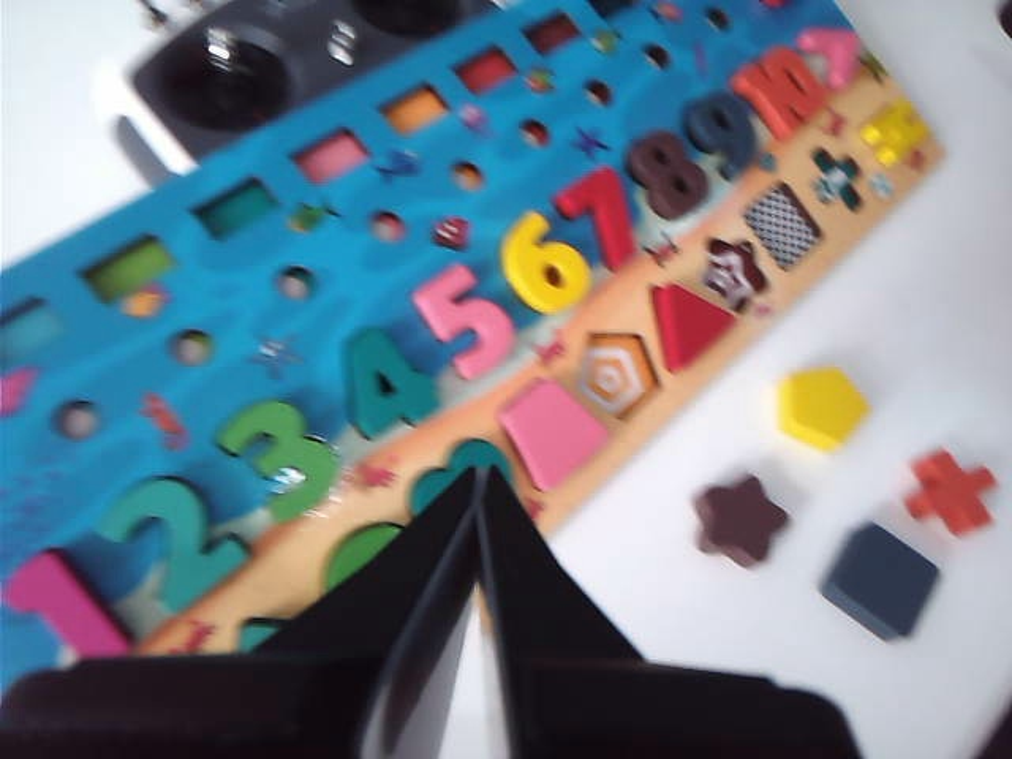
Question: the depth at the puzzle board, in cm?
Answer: 23.4

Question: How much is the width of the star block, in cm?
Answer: 3.2

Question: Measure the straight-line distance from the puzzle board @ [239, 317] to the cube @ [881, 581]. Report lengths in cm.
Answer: 24.1

